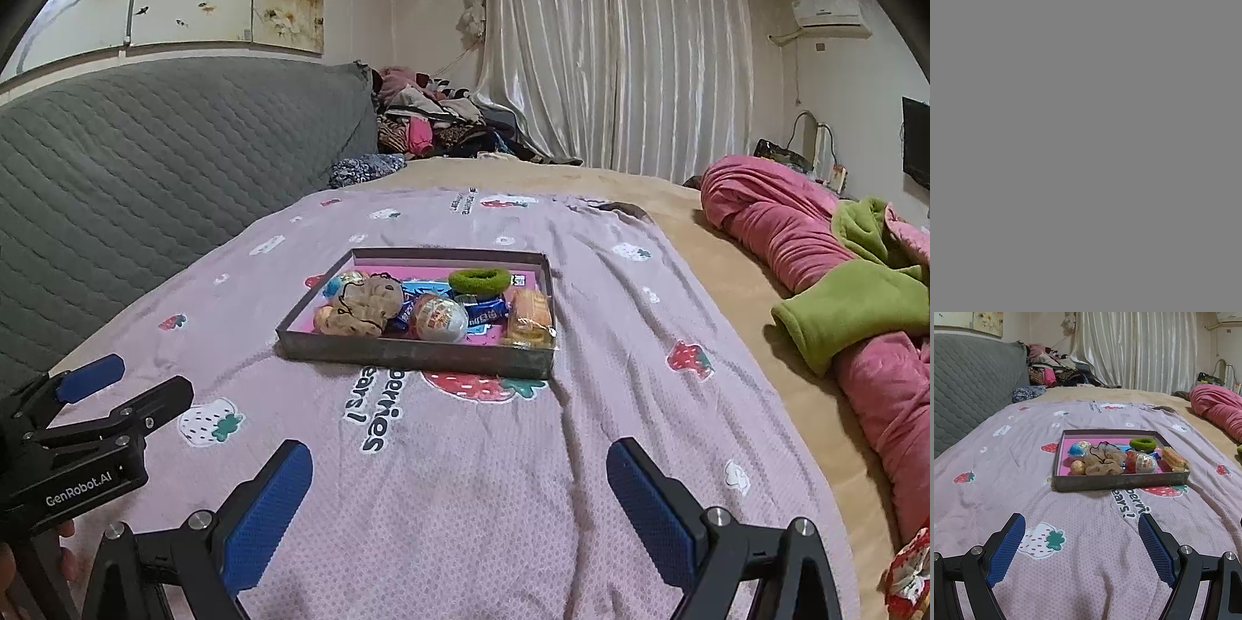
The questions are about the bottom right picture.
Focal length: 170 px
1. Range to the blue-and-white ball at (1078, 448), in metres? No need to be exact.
Its depth is about 0.38 m.
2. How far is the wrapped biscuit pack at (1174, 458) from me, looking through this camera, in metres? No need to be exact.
I'd say 0.35 m.
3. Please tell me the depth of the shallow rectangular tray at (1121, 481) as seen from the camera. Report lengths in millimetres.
About 333 mm.
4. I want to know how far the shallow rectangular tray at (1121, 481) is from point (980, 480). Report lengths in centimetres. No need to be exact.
roughly 31 cm
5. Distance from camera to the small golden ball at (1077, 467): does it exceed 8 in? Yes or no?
Yes.
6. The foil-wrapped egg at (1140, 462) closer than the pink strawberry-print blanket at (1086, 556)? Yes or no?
No.
